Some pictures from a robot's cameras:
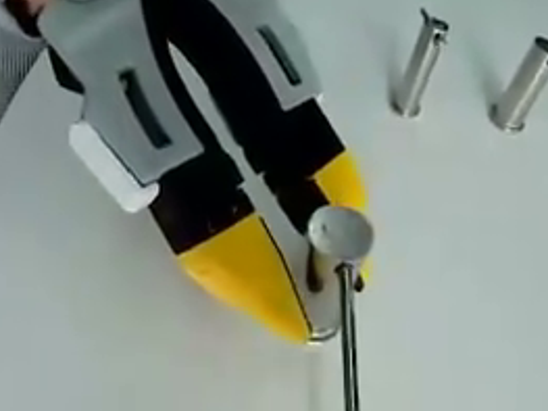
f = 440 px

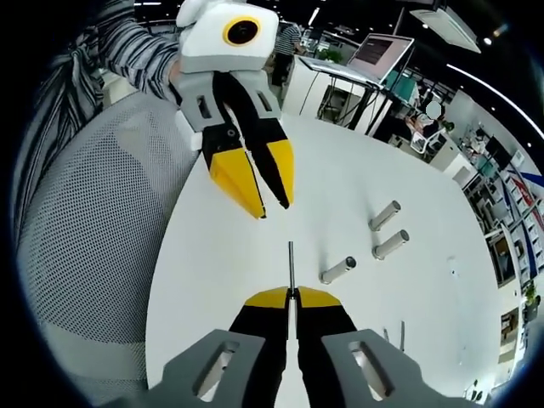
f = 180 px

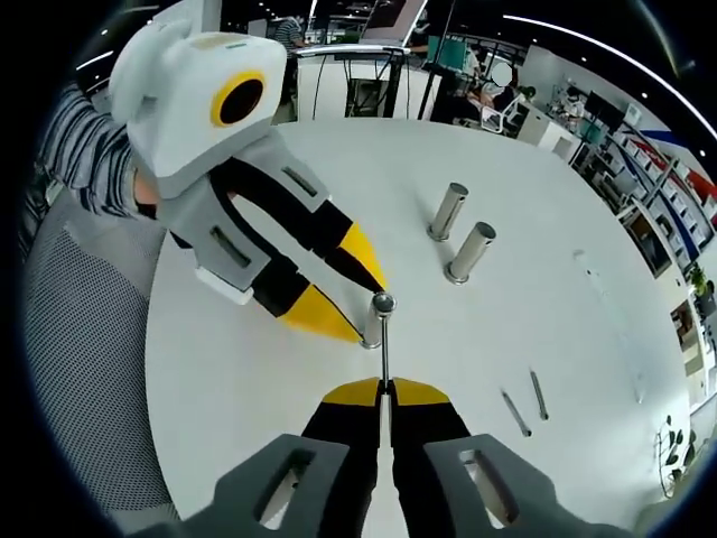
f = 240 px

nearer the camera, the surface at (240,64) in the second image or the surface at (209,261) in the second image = the surface at (240,64) in the second image
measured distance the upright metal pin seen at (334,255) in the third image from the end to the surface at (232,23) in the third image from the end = 8.5 centimeters
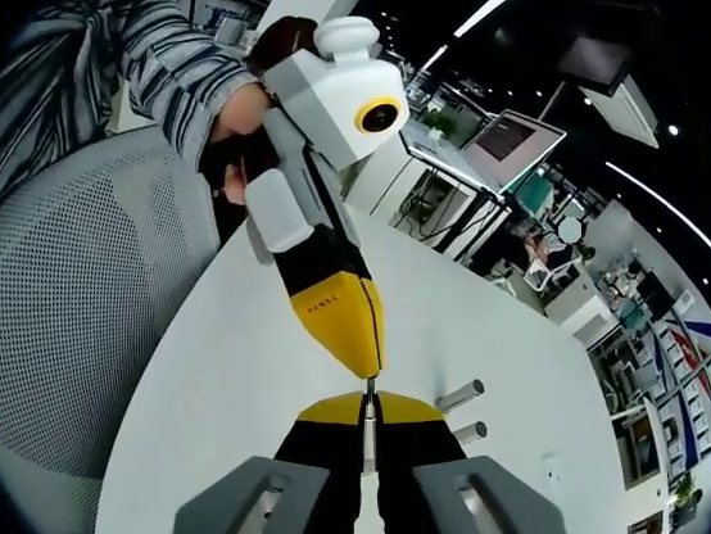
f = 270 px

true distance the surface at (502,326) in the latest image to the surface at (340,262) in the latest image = 52.6 centimeters
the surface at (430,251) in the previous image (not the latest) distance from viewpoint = 23.7 centimeters
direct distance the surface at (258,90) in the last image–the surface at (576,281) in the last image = 368.4 centimeters
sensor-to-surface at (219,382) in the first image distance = 15.7 centimeters
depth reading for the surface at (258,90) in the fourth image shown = 12.1 centimeters
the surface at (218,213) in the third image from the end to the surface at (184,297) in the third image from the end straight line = 12.0 centimeters
